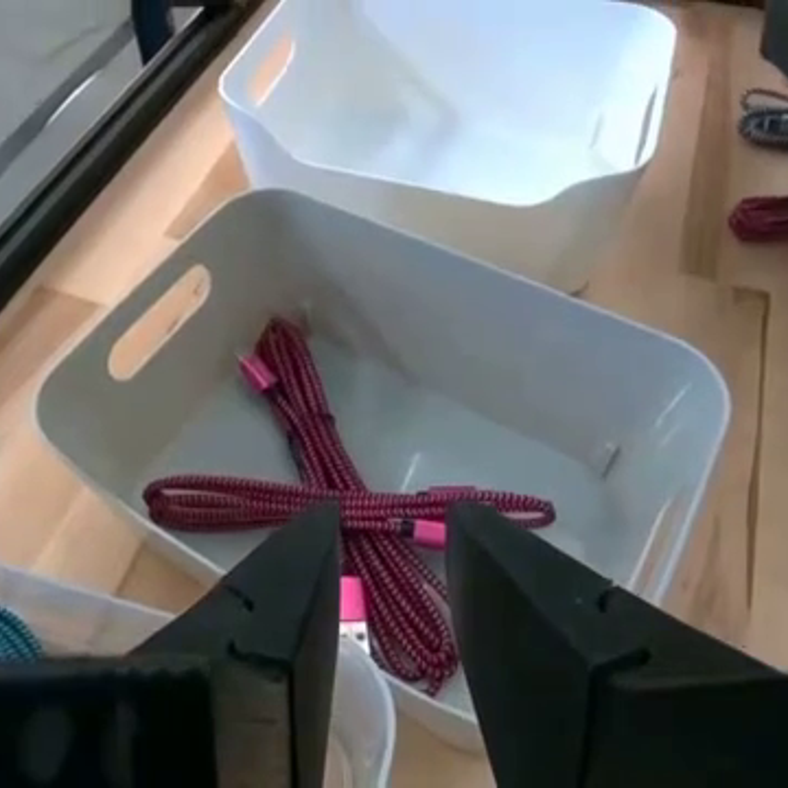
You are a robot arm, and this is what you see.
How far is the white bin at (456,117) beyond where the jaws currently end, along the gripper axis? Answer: 36.6 cm
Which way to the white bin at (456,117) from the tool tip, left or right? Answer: right
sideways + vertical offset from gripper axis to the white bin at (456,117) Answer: right: 6.6 cm, then up: 7.2 cm
